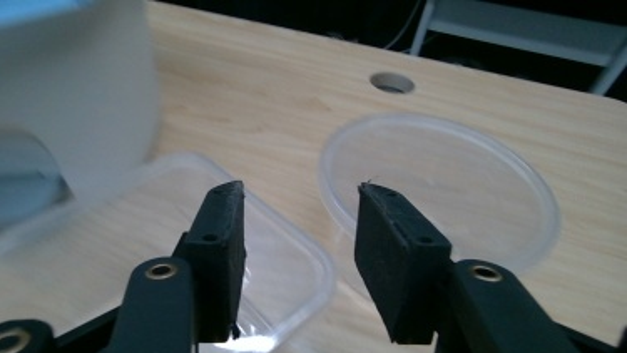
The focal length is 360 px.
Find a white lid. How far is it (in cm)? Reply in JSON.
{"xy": [465, 179], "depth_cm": 21.4}
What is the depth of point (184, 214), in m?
0.253
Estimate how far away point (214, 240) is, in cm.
7.7
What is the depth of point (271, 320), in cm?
20.1
